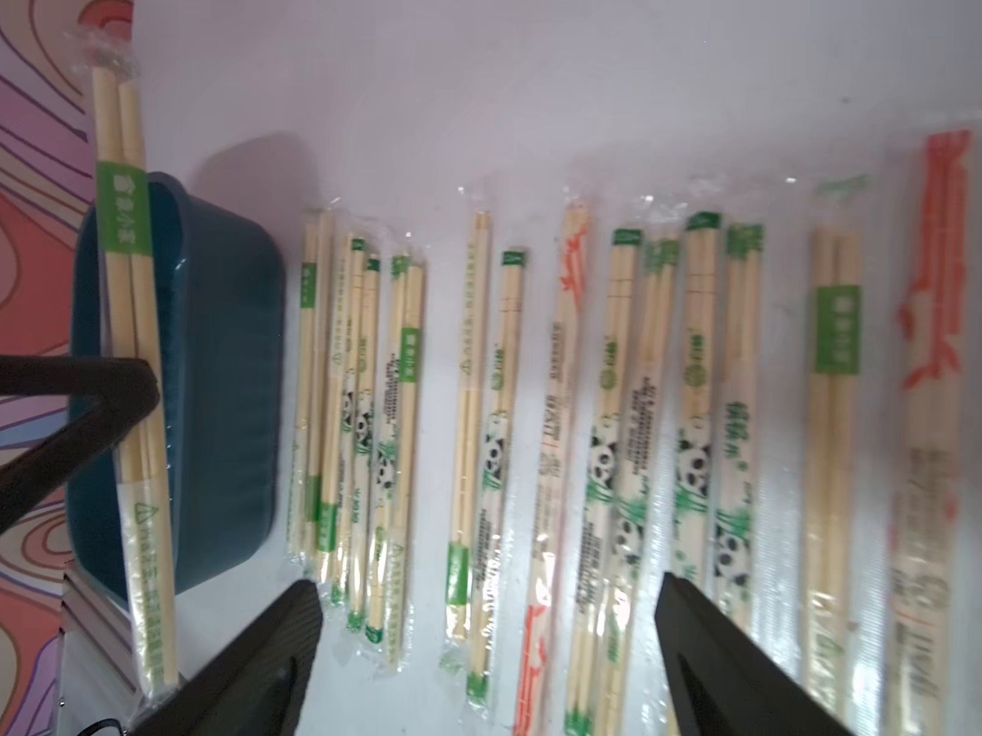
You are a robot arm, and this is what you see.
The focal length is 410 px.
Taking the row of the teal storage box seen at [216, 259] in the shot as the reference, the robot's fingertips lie below it.
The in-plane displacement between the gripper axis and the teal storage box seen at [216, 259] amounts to 164 mm left and 34 mm up.
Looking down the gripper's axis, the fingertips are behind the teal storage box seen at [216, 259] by 175 mm.
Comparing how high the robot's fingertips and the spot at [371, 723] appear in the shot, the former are higher.
